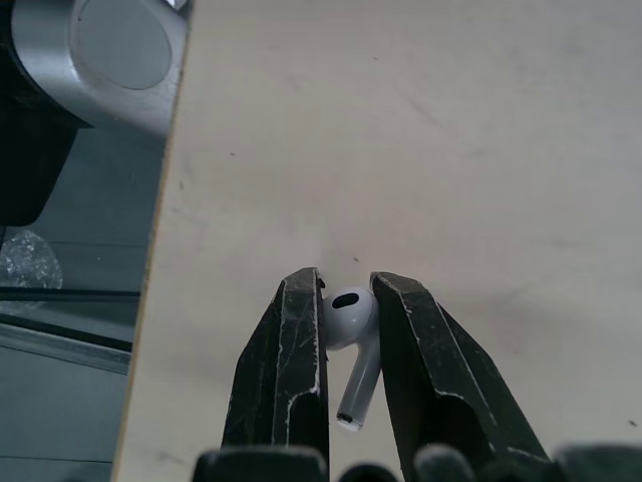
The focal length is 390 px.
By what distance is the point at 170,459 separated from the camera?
4.18 inches

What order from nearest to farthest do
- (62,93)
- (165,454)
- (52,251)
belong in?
(165,454) → (62,93) → (52,251)

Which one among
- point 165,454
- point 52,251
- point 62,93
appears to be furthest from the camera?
point 52,251

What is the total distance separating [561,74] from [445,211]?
0.169ft

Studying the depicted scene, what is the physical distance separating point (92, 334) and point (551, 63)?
85.1cm

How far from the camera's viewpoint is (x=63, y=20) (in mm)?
213

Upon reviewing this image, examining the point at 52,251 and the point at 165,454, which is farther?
the point at 52,251

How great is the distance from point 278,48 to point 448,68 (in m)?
0.048

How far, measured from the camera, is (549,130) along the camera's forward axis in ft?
0.360

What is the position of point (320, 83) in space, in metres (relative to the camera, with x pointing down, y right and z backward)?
(-0.044, 0.000, -0.110)

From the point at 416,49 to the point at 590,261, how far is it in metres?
0.077

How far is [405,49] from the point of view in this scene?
0.110 metres

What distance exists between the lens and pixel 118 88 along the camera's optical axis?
23.3 centimetres

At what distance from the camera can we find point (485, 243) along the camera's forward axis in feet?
0.356

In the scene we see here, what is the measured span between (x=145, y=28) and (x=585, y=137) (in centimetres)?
24.5

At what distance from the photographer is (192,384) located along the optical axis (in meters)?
0.106

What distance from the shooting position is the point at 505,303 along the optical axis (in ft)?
0.355

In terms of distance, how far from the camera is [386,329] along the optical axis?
0.280 ft

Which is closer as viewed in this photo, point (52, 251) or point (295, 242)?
point (295, 242)

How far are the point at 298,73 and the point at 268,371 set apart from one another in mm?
82

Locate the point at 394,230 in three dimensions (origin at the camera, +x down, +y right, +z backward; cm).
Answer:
(-0.3, 2.0, -10.8)

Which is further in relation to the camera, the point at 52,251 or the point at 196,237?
the point at 52,251

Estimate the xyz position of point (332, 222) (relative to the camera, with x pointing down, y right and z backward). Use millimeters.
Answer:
(-6, 3, -108)
